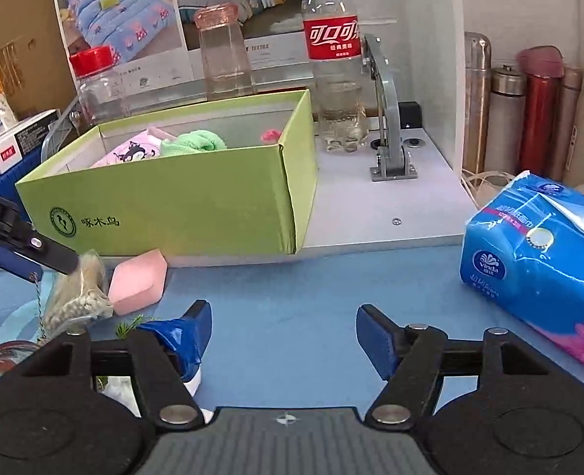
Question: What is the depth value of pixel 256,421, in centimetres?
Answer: 5.6 centimetres.

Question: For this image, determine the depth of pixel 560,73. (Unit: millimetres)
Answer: It's about 400 millimetres away.

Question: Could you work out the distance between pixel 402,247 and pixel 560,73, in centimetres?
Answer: I get 43.1 centimetres.

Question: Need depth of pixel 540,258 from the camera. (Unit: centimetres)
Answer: 17.8 centimetres, roughly.

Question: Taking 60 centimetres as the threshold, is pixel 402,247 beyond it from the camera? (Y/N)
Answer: N

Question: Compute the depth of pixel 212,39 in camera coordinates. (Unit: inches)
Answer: About 14.4 inches from the camera.

